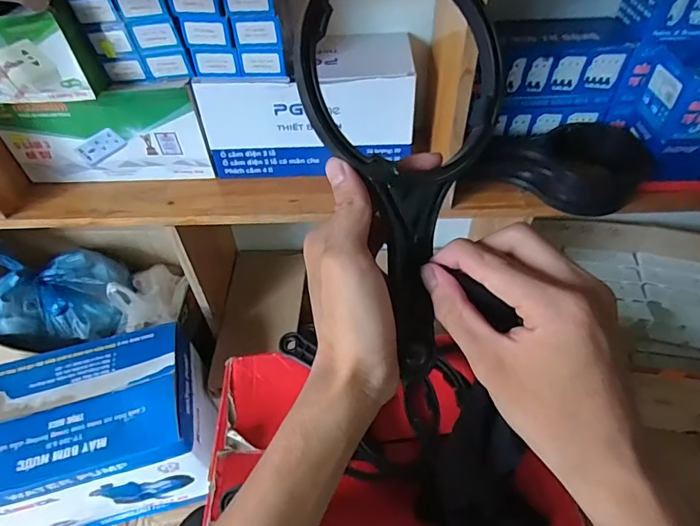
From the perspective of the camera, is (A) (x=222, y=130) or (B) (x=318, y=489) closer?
(B) (x=318, y=489)

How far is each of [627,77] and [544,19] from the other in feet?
0.515

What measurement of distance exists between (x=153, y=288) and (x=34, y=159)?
32.3cm

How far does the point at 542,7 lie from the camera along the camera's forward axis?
2.252 ft

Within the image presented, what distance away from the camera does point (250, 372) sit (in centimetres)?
57.7

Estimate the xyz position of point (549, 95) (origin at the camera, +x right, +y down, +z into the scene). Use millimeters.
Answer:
(273, -228, 640)

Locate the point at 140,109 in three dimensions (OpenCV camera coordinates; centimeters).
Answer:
(-27.5, -20.1, 61.5)

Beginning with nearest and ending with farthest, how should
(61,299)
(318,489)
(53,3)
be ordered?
1. (318,489)
2. (53,3)
3. (61,299)

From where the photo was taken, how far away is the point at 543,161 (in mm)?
613

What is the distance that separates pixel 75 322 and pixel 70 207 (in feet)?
0.920

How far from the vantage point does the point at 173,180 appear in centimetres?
69.9

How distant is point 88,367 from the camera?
0.706m

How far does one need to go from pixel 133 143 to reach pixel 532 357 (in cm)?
61.8

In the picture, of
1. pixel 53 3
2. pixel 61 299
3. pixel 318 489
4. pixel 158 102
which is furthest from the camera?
pixel 61 299

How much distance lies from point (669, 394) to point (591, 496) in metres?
0.660

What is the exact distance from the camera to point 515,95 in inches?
25.08

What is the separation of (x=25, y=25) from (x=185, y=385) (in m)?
0.490

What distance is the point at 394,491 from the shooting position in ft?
1.648

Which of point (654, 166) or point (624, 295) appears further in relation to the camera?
point (624, 295)

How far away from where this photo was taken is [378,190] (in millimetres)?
267

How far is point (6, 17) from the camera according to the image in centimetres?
49.1

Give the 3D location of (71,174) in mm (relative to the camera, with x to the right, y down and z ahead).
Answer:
(-414, -132, 697)

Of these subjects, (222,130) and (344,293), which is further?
(222,130)
